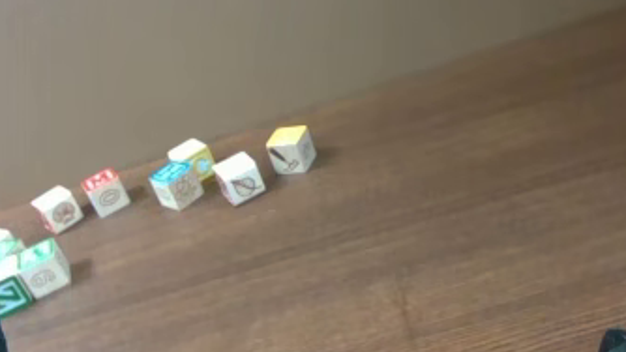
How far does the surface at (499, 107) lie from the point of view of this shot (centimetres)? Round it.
52 cm
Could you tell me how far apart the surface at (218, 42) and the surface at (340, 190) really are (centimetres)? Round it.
21 cm
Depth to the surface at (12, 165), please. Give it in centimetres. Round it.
63 cm
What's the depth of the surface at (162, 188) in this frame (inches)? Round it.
21 in
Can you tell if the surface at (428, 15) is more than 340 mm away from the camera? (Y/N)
Y
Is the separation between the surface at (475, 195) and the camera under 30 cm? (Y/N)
N
